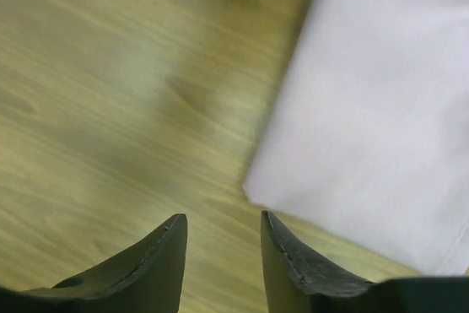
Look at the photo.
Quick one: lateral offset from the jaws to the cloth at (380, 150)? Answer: 107 millimetres to the right
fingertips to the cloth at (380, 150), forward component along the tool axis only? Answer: 82 millimetres
